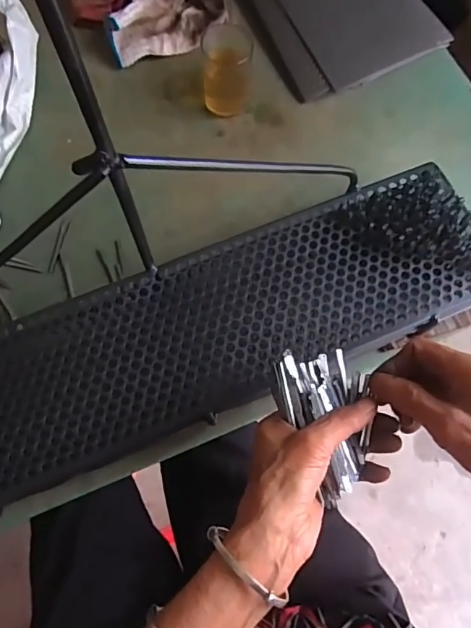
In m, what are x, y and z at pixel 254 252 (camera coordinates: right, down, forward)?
(0.018, -0.058, 0.436)

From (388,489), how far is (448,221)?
0.760m

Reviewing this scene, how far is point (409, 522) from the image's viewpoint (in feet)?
3.270

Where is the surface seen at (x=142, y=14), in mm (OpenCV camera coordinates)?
(-114, -367, 564)

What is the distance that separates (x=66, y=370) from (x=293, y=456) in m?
0.217

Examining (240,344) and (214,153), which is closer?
(240,344)

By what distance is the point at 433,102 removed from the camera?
1.895ft

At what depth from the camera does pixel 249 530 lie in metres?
0.281

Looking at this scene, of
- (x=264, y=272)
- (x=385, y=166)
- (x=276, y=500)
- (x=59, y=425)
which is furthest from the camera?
(x=385, y=166)

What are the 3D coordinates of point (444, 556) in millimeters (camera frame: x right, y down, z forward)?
(439, 508, 970)

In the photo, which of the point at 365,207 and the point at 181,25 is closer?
the point at 365,207

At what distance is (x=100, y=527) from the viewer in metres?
0.486

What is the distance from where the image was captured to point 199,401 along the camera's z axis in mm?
398

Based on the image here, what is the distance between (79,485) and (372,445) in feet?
0.904

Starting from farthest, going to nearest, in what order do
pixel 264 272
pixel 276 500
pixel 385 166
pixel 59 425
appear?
pixel 385 166 > pixel 264 272 > pixel 59 425 > pixel 276 500

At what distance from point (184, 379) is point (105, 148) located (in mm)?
205

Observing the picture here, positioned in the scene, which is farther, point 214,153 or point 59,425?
point 214,153

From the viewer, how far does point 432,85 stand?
58.6 cm

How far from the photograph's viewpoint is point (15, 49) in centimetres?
53.2

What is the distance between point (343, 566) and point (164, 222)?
40.2 cm

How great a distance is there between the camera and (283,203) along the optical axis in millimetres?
540

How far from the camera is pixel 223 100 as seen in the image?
1.842 ft

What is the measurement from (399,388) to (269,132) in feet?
1.232
